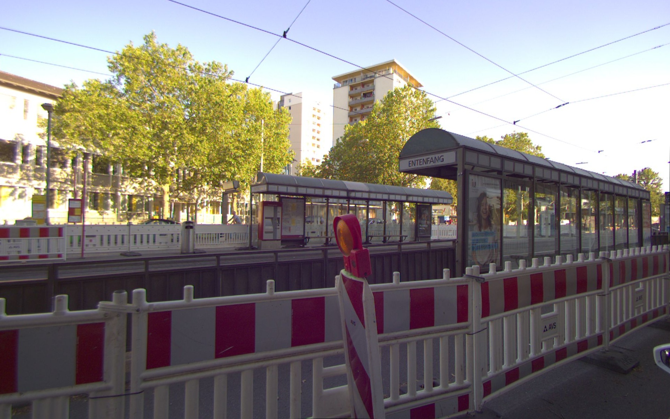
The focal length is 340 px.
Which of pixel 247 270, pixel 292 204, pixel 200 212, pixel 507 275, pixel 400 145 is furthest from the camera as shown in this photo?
pixel 200 212

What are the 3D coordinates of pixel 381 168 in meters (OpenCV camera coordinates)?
(5.47, -5.14, 42.67)

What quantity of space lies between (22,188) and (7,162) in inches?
93.4

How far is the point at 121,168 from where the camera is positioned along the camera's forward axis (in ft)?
101

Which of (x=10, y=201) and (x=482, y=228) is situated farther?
(x=10, y=201)

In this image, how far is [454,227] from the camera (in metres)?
6.36

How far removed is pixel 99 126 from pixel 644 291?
31.5 m

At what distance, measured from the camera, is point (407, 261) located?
559cm

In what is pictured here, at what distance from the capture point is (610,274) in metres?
3.80

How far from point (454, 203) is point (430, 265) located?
4.24ft

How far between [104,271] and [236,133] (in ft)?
97.8

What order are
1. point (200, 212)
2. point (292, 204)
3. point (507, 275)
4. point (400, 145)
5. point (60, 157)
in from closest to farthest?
point (400, 145)
point (507, 275)
point (292, 204)
point (60, 157)
point (200, 212)

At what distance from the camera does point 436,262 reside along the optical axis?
6.00 metres

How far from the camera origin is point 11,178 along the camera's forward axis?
2945 cm

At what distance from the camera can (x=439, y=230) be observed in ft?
75.1

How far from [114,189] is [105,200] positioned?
9.27 ft

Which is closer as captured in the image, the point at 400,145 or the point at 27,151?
the point at 400,145

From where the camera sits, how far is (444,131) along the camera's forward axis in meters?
6.61

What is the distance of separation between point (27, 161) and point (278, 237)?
97.5 feet

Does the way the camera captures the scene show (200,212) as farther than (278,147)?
Yes

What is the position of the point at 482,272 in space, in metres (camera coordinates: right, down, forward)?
(2.84, 1.14, 6.75)

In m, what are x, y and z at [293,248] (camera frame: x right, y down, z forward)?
(-1.81, 1.45, 14.27)

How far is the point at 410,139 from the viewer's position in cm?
722
